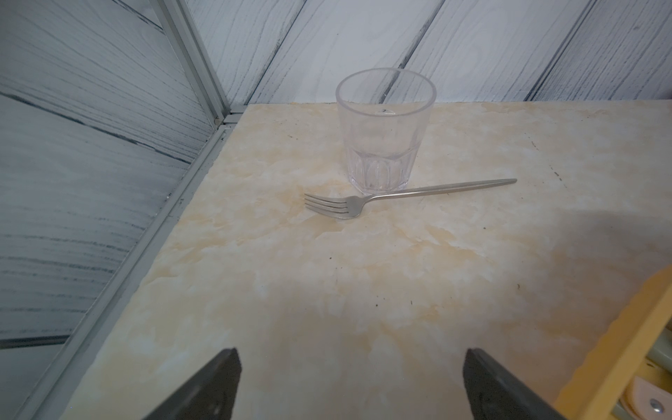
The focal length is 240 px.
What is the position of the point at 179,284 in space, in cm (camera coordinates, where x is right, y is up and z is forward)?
(-13.4, -5.1, 19.4)

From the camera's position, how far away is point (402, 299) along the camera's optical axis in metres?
0.179

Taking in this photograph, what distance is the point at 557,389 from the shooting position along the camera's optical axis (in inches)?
5.57

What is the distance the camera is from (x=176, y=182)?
33.9 cm

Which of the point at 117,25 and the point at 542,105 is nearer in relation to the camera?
the point at 117,25

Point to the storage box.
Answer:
(614, 349)

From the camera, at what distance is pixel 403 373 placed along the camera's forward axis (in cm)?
15.1

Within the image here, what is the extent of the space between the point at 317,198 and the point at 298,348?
5.09 inches

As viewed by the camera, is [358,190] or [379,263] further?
[358,190]

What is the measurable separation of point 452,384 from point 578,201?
215 millimetres

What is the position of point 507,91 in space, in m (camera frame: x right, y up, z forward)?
(0.259, 0.186, 0.367)

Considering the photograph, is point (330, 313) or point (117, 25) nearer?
point (330, 313)

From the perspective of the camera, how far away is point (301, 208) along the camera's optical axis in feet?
0.777

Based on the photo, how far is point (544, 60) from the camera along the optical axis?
340 millimetres

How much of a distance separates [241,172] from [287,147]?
64 mm

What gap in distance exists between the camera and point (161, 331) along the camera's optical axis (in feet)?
0.564

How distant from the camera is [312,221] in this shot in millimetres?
226

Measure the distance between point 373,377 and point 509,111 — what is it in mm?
368
